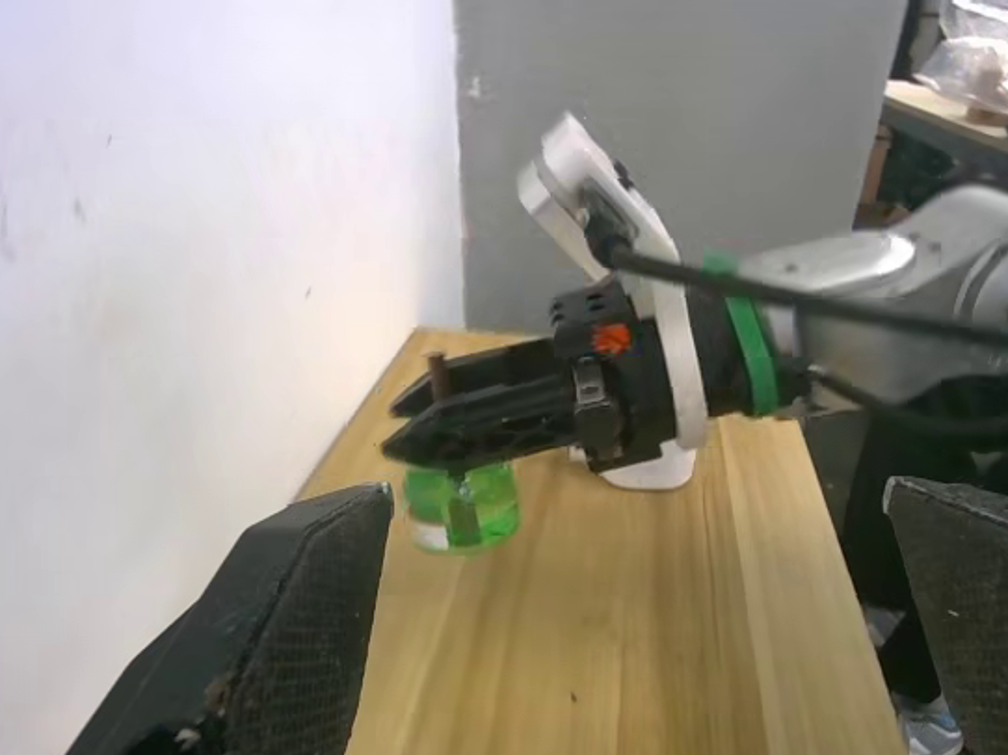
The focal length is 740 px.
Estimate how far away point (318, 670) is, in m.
0.075
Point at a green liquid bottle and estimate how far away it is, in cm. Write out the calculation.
Location: (462, 512)
Opposite edges: (409, 512), (518, 507)
Apparent size = √((518 - 409)² + (512 - 507)²) = 109 px
Physical size ≈ 5.0 cm
Depth = focal length × physical size / apparent size = 740 × 5.0 / 109 = 33.9 cm
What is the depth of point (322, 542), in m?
0.079
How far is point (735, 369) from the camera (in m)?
0.254
